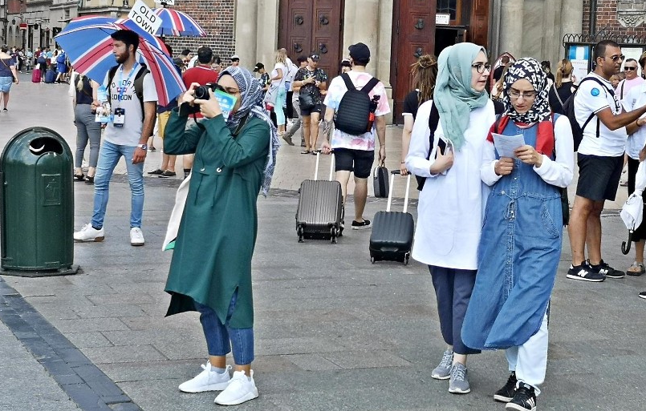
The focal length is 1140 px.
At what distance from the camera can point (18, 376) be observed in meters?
5.75

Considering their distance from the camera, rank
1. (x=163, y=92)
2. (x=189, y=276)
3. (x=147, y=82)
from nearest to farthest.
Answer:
(x=189, y=276) → (x=163, y=92) → (x=147, y=82)

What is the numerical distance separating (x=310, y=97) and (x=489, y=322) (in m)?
15.0

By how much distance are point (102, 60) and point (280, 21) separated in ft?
61.1

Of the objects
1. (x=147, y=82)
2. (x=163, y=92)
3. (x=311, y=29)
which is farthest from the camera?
(x=311, y=29)

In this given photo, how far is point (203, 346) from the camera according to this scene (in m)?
6.50

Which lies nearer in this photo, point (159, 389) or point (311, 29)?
point (159, 389)

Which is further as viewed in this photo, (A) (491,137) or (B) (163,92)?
(B) (163,92)

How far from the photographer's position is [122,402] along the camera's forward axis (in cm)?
537

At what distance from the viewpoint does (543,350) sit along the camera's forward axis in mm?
5415

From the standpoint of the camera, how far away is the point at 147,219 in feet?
38.0

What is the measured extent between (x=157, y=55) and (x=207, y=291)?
293 centimetres

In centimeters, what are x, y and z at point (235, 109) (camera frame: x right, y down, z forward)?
(-42, -46, 541)

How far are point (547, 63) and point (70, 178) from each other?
1250cm

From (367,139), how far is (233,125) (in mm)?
5481

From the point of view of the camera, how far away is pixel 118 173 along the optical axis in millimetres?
15761

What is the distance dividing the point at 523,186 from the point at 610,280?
13.2 ft

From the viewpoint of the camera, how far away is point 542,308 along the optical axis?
536cm

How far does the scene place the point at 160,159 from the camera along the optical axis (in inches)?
707

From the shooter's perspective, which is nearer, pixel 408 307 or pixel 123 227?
pixel 408 307

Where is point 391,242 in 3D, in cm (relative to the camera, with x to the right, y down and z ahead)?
(55, 30, 918)

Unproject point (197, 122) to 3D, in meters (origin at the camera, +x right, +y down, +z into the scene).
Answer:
(-0.61, -0.40, 5.47)

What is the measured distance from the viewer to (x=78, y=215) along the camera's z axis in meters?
11.5
